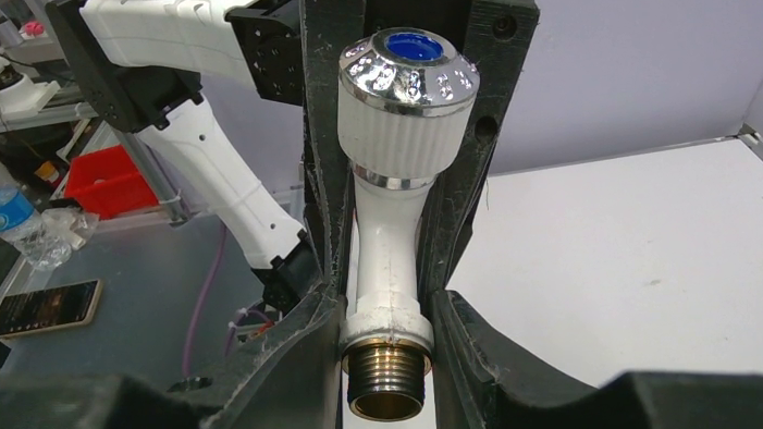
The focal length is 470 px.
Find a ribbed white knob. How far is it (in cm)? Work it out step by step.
Pixel: (410, 82)
Edge pixels: (405, 188), (411, 29)
Span in pixels = sqrt((411 - 405)**2 + (188 - 29)**2) = 159 px
Actual span ~ 4.3 cm
Depth = focal length * actual span / span in pixels = 470 * 4.3 / 159 = 12.7 cm
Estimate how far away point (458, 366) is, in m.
0.10
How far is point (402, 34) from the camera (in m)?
0.13
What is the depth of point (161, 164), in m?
0.78
